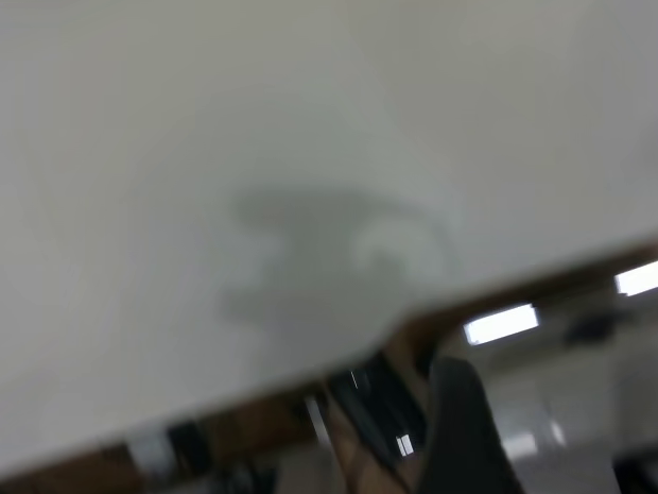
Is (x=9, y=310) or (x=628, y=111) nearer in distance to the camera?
(x=628, y=111)

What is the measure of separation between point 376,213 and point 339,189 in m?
0.03

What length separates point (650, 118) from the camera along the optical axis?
478 mm

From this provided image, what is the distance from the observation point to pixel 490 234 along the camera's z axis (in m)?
0.49

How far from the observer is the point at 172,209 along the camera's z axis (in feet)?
1.64

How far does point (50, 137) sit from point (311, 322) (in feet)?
0.79

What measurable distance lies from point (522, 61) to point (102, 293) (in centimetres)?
36.2

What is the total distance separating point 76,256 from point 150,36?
17.5cm

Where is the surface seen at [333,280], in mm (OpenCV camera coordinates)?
(4, 26, 498)

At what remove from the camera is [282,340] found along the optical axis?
1.652 ft

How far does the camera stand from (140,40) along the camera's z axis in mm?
493

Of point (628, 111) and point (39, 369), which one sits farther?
point (39, 369)

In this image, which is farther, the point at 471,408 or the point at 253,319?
the point at 253,319

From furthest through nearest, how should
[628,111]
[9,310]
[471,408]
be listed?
[9,310] → [628,111] → [471,408]

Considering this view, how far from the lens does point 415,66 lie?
1.588 ft

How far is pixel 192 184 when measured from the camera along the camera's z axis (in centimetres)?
49.7

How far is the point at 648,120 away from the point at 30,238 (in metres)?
0.47

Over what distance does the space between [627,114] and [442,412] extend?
44.6 cm

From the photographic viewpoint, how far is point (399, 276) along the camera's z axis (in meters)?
0.49

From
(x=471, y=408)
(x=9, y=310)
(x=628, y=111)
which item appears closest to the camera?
(x=471, y=408)

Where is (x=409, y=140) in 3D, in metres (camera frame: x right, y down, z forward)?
(0.060, -0.080, 0.487)

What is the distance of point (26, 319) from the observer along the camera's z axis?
51.1 centimetres

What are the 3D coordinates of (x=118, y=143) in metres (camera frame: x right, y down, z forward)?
(-0.159, -0.078, 0.498)
